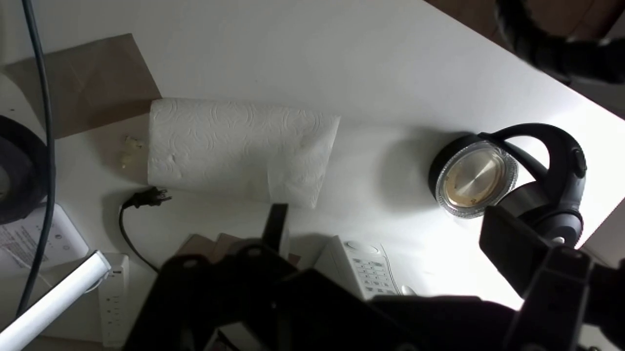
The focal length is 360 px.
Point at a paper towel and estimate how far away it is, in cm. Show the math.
Pixel: (234, 146)
Opposite edges: (148, 136), (328, 161)
Apparent span = √((328 - 148)² + (161 - 136)²) = 182 px
Real span ≈ 27.6 cm
Depth = focal length · real span / apparent span = 360 · 27.6 / 182 = 54.6 cm
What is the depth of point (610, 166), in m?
0.74
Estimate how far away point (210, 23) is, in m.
0.48
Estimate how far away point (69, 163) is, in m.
0.53
